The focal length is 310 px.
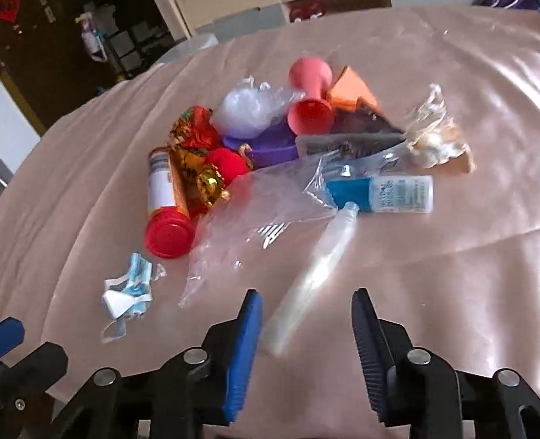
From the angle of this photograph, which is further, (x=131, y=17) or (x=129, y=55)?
(x=129, y=55)

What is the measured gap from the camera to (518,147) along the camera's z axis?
0.484 feet

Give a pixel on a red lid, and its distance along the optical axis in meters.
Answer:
(170, 235), 0.172 meters

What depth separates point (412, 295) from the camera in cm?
12.3

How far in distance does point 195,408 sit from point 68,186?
357 millimetres

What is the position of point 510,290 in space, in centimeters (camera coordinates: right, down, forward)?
(10.6, 3.2, 10.4)

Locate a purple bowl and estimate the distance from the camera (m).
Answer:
[272, 148], 0.184 m

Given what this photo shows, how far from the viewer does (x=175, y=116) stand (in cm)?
31.6

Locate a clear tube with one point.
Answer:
(315, 275)

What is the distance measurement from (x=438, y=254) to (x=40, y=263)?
33.0 cm

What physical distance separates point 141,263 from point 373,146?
148 millimetres

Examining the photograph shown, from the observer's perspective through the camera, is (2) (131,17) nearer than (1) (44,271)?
No

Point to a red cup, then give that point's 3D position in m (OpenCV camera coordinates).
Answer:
(310, 95), at (0.025, -0.081, 0.189)

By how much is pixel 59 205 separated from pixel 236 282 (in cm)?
27.0

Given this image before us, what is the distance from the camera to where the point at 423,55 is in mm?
251

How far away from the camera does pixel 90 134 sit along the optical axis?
41.0 cm

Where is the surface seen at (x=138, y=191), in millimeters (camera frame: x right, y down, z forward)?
(-113, -24, 247)

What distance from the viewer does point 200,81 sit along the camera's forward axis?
36.2 cm

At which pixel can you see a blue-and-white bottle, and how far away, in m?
(385, 195), 0.149 m

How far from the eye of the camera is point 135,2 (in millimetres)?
1457

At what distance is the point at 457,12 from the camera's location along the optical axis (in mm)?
318

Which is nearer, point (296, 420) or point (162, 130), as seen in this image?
point (296, 420)

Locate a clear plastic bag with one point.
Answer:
[255,220]
